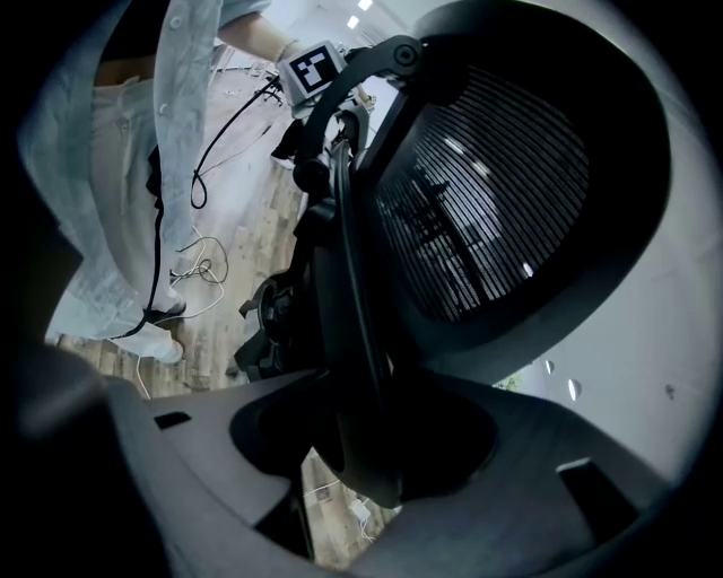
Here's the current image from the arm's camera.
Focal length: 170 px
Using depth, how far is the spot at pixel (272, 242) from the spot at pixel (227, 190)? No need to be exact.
Roughly 61 cm.
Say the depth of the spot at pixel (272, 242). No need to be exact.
Somewhere near 121 cm.
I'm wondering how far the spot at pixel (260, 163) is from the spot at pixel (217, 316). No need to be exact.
Around 162 cm, point to point.
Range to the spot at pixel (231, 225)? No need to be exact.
It's roughly 100 cm from the lens.
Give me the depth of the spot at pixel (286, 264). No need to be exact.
That's 122 cm.
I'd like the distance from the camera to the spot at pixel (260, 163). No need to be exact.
I'd say 141 cm.
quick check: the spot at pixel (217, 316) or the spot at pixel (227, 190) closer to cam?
I'd say the spot at pixel (217, 316).
